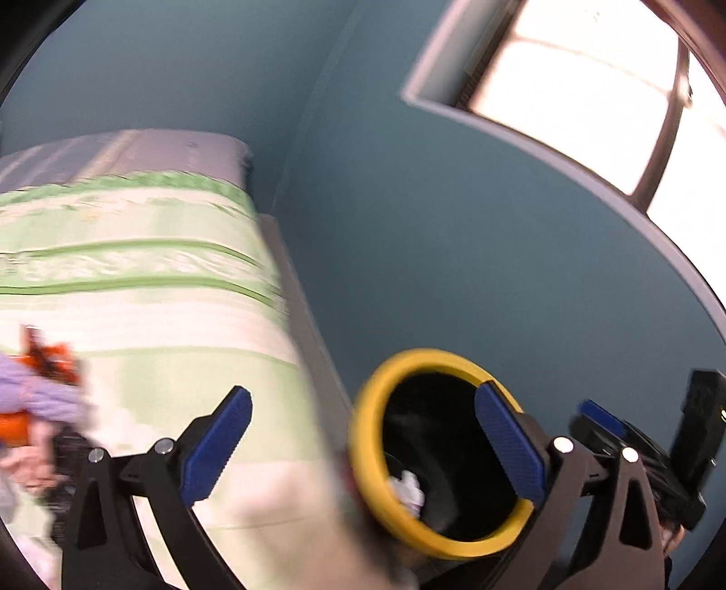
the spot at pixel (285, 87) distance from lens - 105.0 centimetres
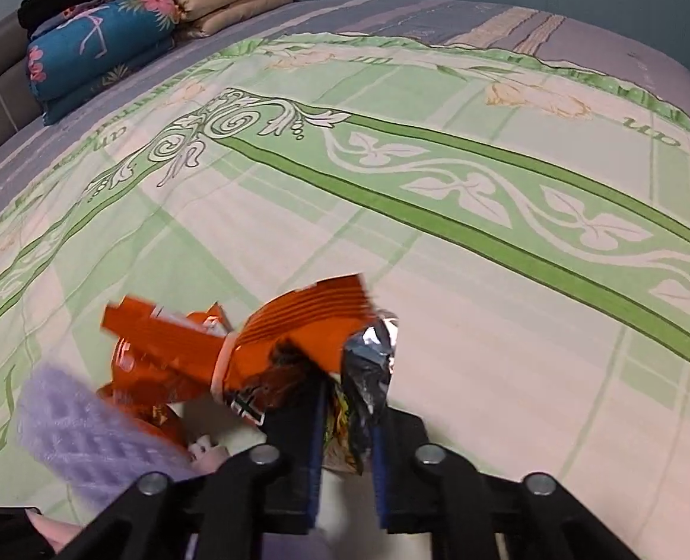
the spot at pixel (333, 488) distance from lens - 13.2 centimetres
